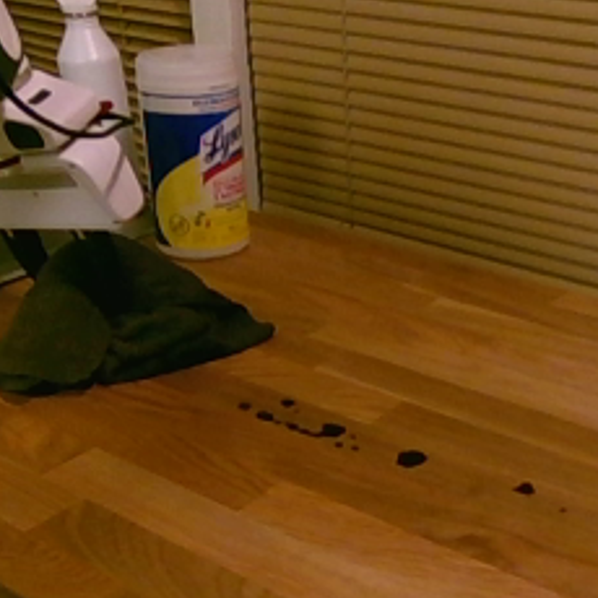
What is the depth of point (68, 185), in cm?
80.9
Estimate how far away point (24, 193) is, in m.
0.833
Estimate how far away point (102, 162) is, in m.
0.792
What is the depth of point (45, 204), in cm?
83.1
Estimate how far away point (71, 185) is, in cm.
80.8
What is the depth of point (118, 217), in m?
0.809
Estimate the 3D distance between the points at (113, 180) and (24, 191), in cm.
8.6
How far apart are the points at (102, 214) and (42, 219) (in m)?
0.068
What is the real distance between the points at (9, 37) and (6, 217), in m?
0.195
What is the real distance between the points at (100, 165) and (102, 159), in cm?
0.5
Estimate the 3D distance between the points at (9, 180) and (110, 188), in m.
0.100
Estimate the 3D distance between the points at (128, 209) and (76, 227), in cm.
5.3
